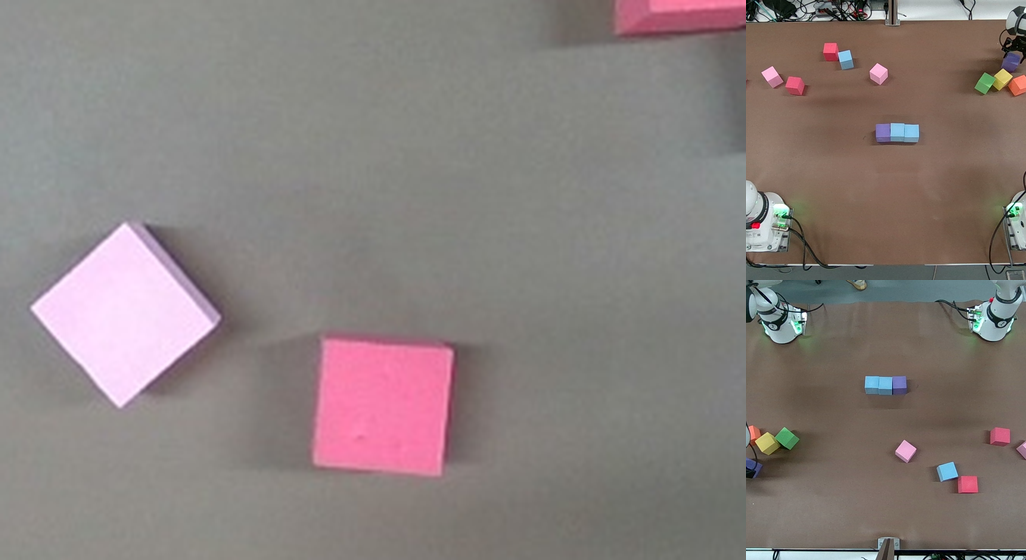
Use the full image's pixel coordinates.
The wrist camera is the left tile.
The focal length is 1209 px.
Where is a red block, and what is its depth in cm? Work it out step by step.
Location: (384, 409)
Edge pixels: (319, 401), (449, 412)
Size in pixels = sqrt((449 - 319)^2 + (412 - 401)^2) = 130 px
True size ≈ 6.0 cm
Distance = focal length * true size / size in pixels = 1209 * 6.0 / 130 = 55.8 cm
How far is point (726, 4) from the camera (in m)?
0.52
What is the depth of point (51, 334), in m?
0.63
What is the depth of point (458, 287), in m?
0.61
